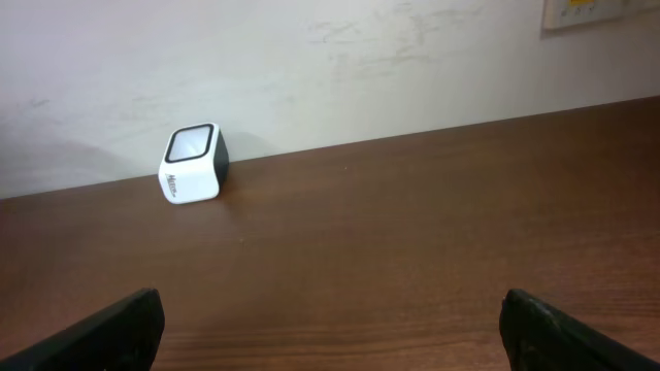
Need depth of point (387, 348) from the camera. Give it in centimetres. The camera is 26.1 cm from point (387, 348).
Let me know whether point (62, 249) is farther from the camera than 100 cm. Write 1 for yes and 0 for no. 0
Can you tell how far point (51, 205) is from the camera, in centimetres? Looks like 62.5 cm.
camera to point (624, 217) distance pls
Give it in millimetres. I'd estimate 336 mm.
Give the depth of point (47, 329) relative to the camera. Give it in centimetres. Looks like 34.6 cm.
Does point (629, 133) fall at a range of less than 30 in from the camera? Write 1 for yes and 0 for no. 1
